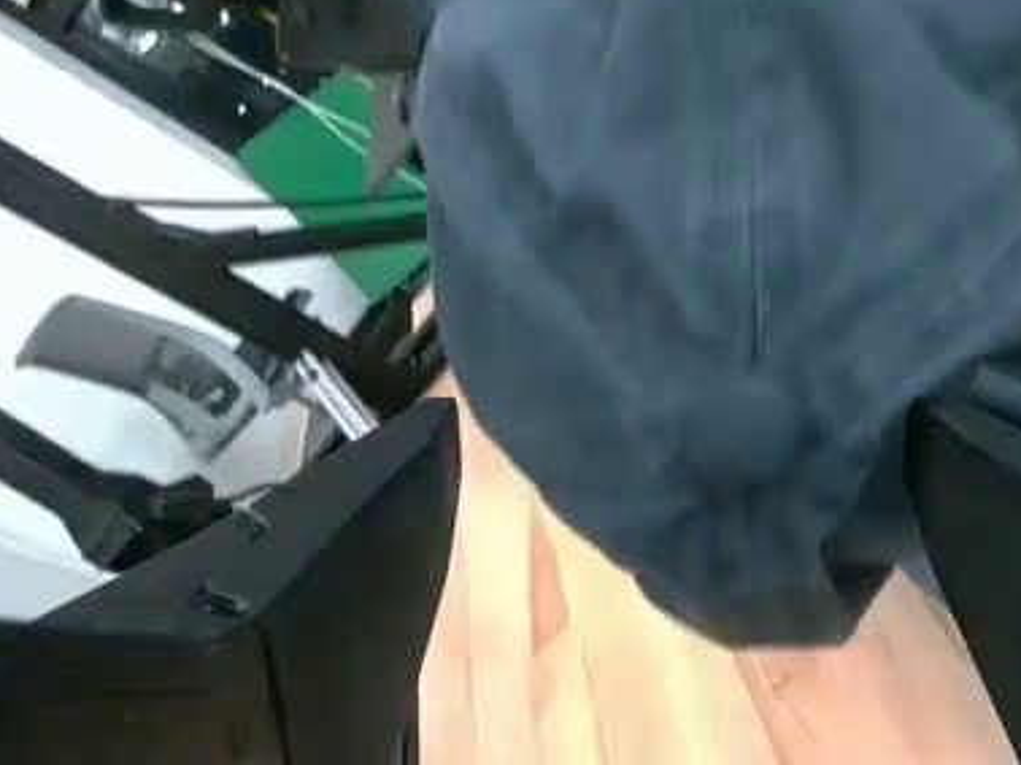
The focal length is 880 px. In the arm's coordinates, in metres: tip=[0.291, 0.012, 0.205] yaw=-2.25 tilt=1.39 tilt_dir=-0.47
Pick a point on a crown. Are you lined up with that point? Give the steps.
Crown: at (763, 255)
Going straight down, the gripper lands at: (750, 462)
Error right in the picture ≈ 0.017 m
Error up in the picture ≈ 0.015 m
Picture right, in the arm's axes = (cos(yaw), sin(yaw)) = (cos(-2.25), sin(-2.25)) = (-0.628, -0.778)
Picture up, in the arm's axes = (-sin(yaw), cos(yaw)) = (0.778, -0.628)
Move = error right × picture right + error up × picture up = 0.017 × (-0.628, -0.778) + 0.015 × (0.778, -0.628) = (0.001, -0.023) m
New position = tip + move = (0.291, 0.012) + (0.001, -0.023) = (0.292, -0.011) m
Distance to move = √(0.001² + (-0.023)²) = 0.023 m
Lined up (within 0.02 m)? 0.023 ≥ 0.02, so no
